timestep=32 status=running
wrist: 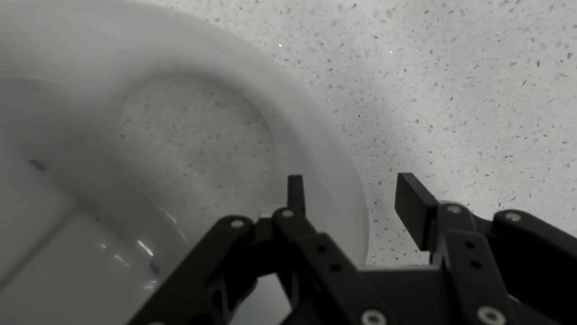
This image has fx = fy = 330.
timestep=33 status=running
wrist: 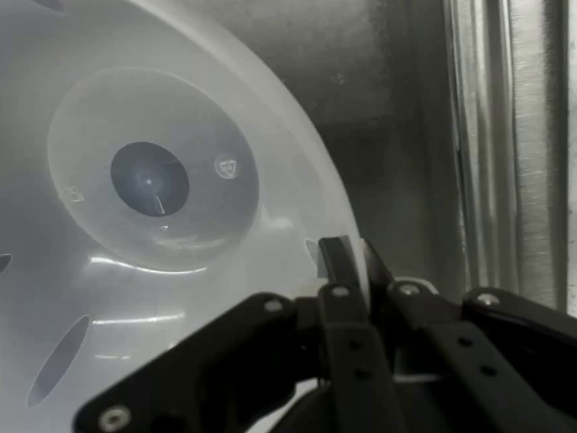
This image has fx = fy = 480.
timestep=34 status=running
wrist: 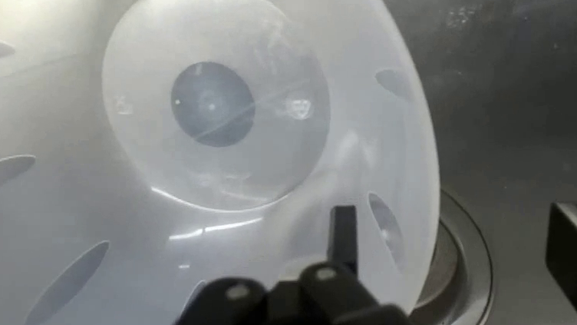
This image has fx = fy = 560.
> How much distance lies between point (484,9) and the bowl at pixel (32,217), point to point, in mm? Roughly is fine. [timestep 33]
approx. 243mm
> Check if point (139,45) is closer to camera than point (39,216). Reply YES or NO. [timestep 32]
YES
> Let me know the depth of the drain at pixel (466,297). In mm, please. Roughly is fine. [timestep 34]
approx. 259mm
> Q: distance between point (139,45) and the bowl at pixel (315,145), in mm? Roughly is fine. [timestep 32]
approx. 122mm
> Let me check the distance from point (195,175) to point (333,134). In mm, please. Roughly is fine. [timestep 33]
approx. 193mm
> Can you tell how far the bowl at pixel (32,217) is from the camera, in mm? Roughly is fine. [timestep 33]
approx. 233mm
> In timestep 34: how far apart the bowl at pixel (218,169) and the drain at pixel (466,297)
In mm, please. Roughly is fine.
approx. 132mm
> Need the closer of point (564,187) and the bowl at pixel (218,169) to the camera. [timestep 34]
point (564,187)
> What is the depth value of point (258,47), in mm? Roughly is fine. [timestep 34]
approx. 237mm
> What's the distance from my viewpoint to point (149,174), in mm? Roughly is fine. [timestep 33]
approx. 231mm
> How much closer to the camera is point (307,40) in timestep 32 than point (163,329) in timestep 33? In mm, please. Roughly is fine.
54mm
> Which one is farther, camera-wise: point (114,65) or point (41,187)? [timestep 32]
point (41,187)
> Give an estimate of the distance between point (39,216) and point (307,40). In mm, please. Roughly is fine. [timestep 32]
approx. 213mm
